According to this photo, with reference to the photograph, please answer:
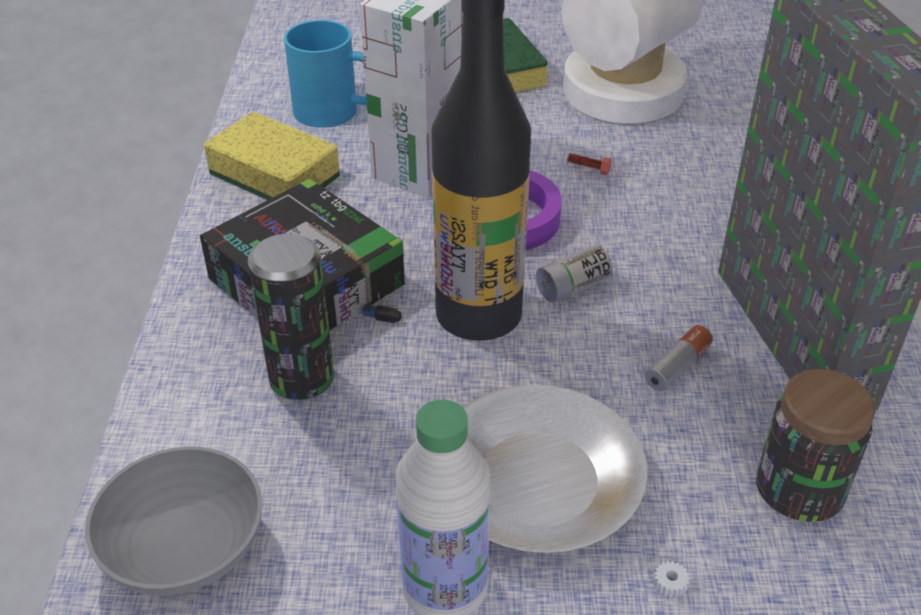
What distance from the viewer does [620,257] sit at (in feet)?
3.244

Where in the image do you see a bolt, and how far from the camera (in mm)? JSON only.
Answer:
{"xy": [591, 163], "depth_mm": 1084}

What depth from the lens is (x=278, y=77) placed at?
1230 mm

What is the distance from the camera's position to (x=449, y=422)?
614mm

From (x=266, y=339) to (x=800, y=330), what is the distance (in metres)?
0.416

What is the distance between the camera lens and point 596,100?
3.750 ft

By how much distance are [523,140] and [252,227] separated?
10.90 inches

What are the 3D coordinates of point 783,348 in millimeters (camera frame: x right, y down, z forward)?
(264, 33, 872)

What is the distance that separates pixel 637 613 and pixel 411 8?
1.800 feet

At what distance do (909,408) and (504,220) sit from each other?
35.6cm

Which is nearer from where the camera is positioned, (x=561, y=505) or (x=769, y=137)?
(x=561, y=505)

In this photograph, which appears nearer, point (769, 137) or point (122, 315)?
point (769, 137)

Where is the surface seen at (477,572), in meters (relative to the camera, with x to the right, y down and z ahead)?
(0.011, 0.170, 0.686)

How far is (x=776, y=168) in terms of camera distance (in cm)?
83.5

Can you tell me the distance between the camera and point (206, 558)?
74.2 cm

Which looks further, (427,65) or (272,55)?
(272,55)

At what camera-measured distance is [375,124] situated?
40.73 inches

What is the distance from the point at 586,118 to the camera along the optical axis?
116.4 cm

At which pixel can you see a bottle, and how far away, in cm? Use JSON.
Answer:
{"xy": [481, 186], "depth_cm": 79.9}
